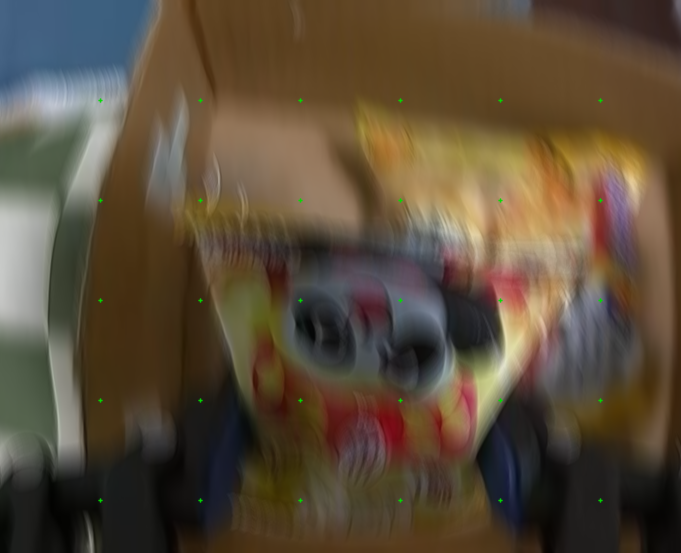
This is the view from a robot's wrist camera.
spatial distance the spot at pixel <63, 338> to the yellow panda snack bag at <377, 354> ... 20.8 centimeters.
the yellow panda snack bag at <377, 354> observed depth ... 9.1 centimeters.
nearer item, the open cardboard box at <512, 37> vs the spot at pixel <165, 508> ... The spot at pixel <165, 508>.
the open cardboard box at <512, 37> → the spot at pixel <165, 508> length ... 20.3 centimeters.
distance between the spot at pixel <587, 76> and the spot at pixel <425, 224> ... 11.1 centimeters.
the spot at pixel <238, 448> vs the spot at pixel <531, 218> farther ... The spot at pixel <531, 218>.
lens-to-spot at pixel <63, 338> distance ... 22.2 centimeters.
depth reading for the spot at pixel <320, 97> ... 23.6 centimeters.
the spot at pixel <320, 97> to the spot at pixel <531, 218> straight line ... 13.4 centimeters.
